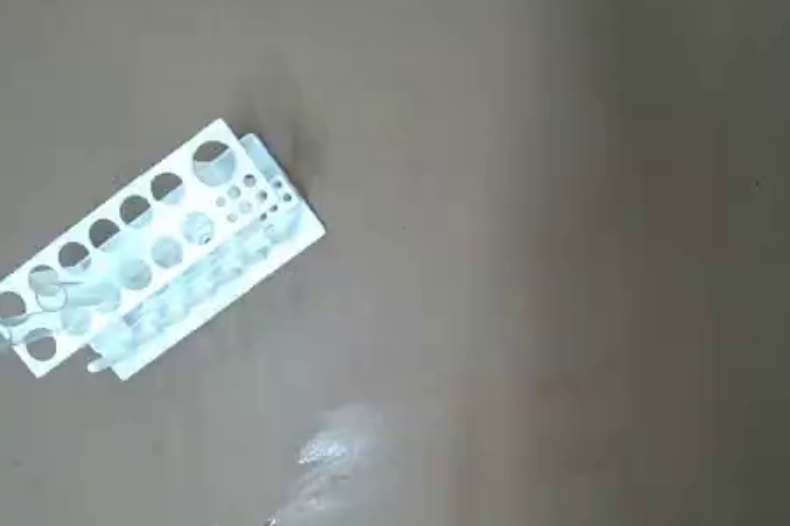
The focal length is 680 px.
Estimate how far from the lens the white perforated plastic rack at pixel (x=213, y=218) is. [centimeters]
Maybe 47.2 cm.
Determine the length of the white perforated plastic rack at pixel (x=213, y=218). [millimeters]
Estimated 236 mm.
